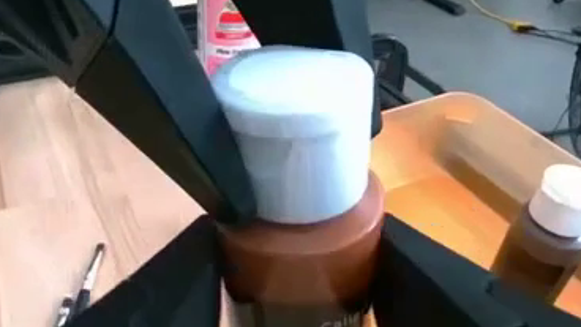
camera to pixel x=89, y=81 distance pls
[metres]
0.081 metres
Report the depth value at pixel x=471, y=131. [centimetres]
37.1 centimetres
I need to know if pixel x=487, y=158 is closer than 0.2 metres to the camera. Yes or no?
no
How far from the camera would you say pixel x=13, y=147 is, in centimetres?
37.8 centimetres
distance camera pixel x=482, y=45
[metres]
2.585 metres
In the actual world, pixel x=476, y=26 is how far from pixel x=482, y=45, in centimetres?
23.0 centimetres
